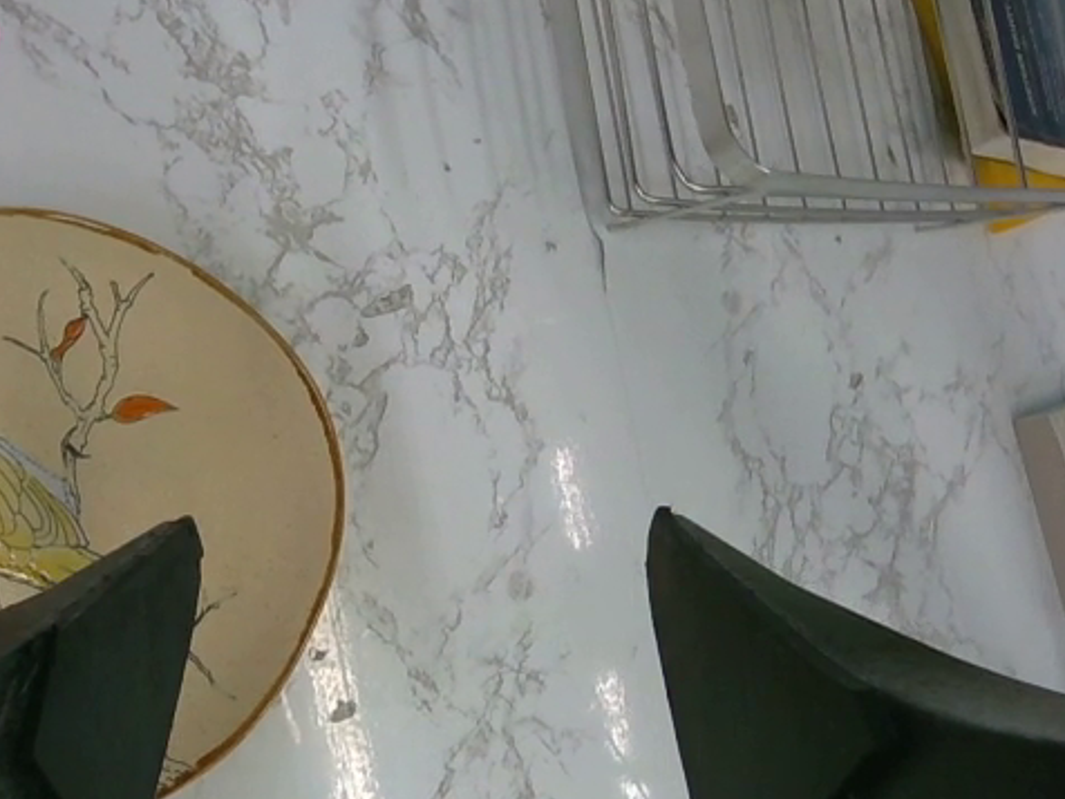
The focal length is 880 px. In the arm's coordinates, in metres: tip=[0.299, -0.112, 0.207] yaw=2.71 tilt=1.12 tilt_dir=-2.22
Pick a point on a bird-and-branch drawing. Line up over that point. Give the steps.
Bird-and-branch drawing: pixel (10, 513)
Where the gripper would land: (209, 574)
Offset right in the image ≈ -0.069 m
Offset up in the image ≈ 0.019 m
Image right, in the arm's axes = (cos(yaw), sin(yaw)) = (cos(2.71), sin(2.71)) = (-0.908, 0.418)
Image up, in the arm's axes = (-sin(yaw), cos(yaw)) = (-0.418, -0.908)
Move = offset right × image right + offset up × image up = -0.069 × (-0.908, 0.418) + 0.019 × (-0.418, -0.908) = (0.055, -0.046) m
New position = tip + move = (0.299, -0.112) + (0.055, -0.046) = (0.354, -0.158) m
Length of the move = √(0.055² + (-0.046)²) = 0.072 m
Lined up to begin with (within 0.02 m)? 0.072 ≥ 0.02, so no
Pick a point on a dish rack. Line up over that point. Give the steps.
Dish rack: pixel (741, 61)
Where the gripper would land: (209, 574)
Offset right in the image ≈ 0.278 m
Offset up in the image ≈ 0.284 m
Image right, in the arm's axes = (cos(yaw), sin(yaw)) = (cos(2.71), sin(2.71)) = (-0.908, 0.418)
Image up, in the arm's axes = (-sin(yaw), cos(yaw)) = (-0.418, -0.908)
Move = offset right × image right + offset up × image up = 0.278 × (-0.908, 0.418) + 0.284 × (-0.418, -0.908) = (-0.371, -0.142) m
New position = tip + move = (0.299, -0.112) + (-0.371, -0.142) = (-0.072, -0.254) m
Length of the move = √((-0.371)² + (-0.142)²) = 0.397 m
Lined up to begin with (within 0.02 m)? 0.397 ≥ 0.02, so no
